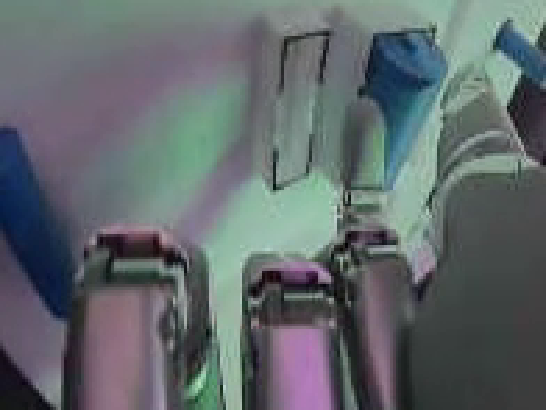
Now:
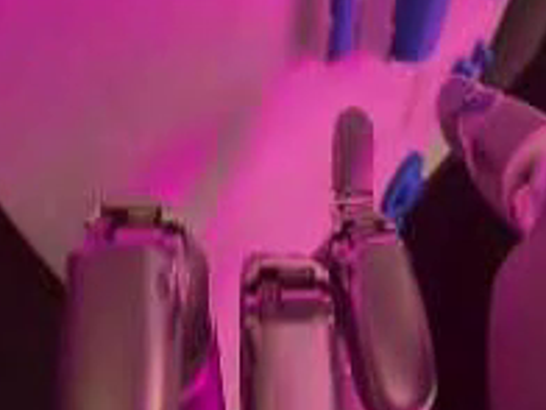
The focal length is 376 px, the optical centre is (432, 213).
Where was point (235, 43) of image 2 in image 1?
[175, 159]
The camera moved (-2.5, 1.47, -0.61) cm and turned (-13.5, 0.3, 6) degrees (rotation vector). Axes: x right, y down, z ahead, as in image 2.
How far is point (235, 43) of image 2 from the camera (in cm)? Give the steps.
Match in image 1: (175, 159)
Lens distortion: too large to triangulate
Depth ≈ 11.0 cm
